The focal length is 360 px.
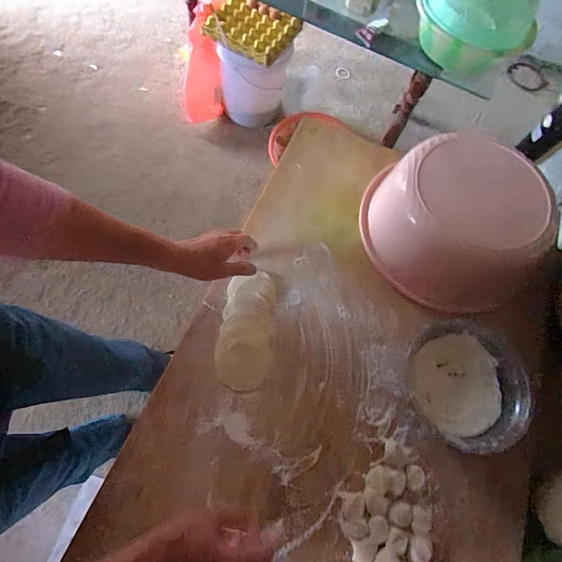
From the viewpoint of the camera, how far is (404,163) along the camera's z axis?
0.619 meters

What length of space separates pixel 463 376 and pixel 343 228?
32.0 centimetres

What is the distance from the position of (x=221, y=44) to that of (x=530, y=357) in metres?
1.442

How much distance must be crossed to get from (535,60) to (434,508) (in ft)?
8.586

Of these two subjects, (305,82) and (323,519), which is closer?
(323,519)

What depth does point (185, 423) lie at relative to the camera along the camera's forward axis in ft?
1.720

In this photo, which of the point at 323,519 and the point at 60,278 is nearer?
the point at 323,519

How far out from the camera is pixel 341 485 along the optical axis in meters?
0.507

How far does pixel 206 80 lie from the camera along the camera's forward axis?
1.554m

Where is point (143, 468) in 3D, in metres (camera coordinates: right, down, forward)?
(-0.187, 0.255, 0.489)

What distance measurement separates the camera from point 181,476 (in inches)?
19.29

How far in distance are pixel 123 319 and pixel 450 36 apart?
1418 millimetres

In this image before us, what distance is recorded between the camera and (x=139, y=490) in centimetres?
47.4

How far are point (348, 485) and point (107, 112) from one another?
5.980 feet

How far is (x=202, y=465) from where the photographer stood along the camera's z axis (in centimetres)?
50.1

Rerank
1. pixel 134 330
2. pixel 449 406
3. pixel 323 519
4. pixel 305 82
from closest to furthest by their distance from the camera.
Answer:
pixel 323 519
pixel 449 406
pixel 134 330
pixel 305 82

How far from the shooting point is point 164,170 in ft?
5.359

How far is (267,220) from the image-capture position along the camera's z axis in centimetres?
65.9

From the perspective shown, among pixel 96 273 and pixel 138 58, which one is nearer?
pixel 96 273

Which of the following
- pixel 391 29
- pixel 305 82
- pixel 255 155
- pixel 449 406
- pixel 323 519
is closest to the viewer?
pixel 323 519

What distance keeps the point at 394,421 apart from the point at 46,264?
1.383m

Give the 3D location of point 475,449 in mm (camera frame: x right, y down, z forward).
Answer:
(269, 233, 497)

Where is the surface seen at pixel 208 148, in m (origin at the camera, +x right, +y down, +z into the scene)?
(-0.323, -0.594, 1.614)
